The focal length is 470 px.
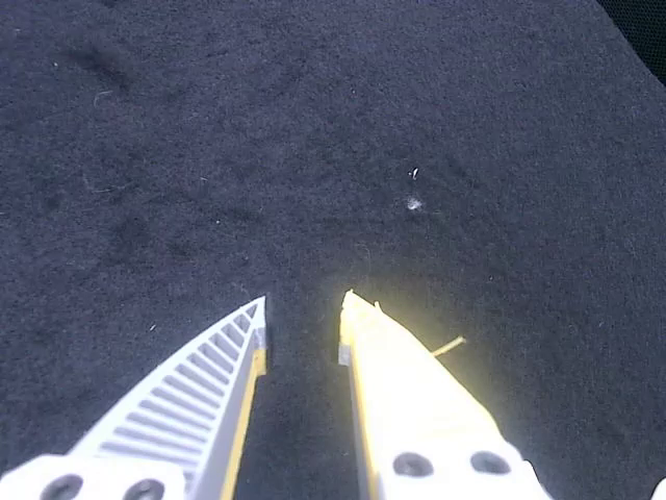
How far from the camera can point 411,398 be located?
96 mm

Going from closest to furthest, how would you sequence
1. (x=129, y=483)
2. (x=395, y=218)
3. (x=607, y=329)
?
1. (x=129, y=483)
2. (x=395, y=218)
3. (x=607, y=329)

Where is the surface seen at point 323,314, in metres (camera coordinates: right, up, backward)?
(-0.004, -0.027, -0.197)

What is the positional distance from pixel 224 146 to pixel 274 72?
0.052m

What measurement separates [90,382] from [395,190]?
6.10 inches

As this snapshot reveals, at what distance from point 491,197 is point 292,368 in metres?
0.146

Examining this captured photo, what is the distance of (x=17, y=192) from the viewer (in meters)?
0.170

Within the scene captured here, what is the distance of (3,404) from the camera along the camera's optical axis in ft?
0.480

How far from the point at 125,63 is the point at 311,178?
0.309ft

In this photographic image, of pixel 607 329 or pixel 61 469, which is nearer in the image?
pixel 61 469

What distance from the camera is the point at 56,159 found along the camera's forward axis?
7.06 inches

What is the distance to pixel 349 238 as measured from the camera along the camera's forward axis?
0.214 metres

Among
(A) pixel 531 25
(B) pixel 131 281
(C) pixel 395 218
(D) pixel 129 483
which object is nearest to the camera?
(D) pixel 129 483

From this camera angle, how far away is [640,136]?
0.325 m

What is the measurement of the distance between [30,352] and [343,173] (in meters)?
0.145

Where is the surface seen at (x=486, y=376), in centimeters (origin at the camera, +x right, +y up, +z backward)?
(7.0, -5.7, -21.5)

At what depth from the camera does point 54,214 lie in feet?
0.566

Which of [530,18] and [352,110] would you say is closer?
[352,110]

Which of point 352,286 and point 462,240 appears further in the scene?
point 462,240

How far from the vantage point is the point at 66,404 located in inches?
6.01

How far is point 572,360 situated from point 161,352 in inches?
7.64

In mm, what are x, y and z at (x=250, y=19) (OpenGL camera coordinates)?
(-41, 116, -238)

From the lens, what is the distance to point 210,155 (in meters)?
0.204
